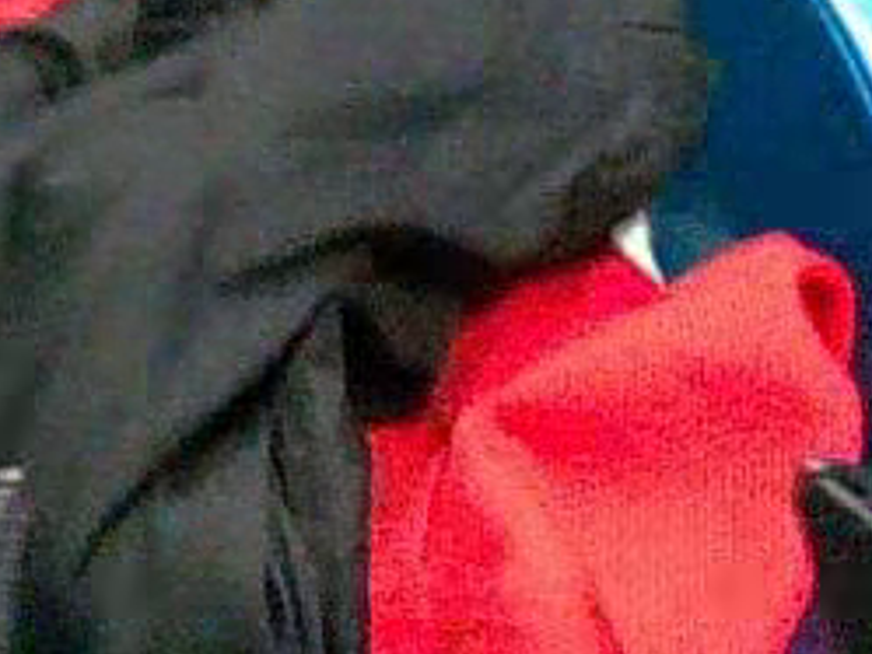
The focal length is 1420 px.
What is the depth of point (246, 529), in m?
0.194
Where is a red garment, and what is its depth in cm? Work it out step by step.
Position in the image: (590, 564)
Edge pixels: (372, 622), (796, 622)
Apparent size = 796 - 372 = 424 px
Real size ≈ 6.6 cm
Depth = focal length × real size / apparent size = 1420 × 6.6 / 424 = 22.1 cm
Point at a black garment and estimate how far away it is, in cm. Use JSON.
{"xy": [99, 260], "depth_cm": 19.2}
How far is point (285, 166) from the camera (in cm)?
20.0
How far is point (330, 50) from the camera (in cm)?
21.5
